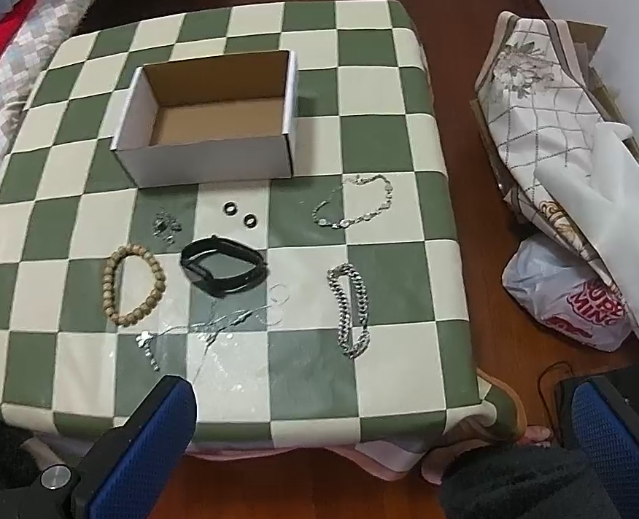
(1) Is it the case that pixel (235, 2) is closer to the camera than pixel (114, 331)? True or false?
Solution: False
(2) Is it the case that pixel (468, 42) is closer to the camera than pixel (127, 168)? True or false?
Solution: False
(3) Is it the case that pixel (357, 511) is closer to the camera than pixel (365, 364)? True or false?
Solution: False
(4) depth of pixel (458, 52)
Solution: 46.3 in
